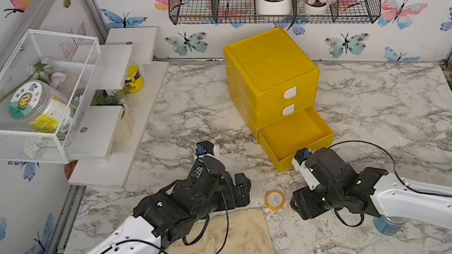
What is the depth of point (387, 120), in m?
1.088
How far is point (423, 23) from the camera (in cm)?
115.6
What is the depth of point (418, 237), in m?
0.859
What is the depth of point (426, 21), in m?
1.147
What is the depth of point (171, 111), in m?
1.106
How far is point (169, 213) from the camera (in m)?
0.568
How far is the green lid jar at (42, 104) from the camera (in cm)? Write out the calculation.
Edge pixels: (35, 121), (49, 87)
Actual span ≈ 6.6 cm
Apparent span = √((49 - 35)² + (121 - 87)²) = 37 px
Focal length ≈ 350 px
Depth = focal length · actual span / apparent span = 350 · 6.6 / 37 = 62.4 cm
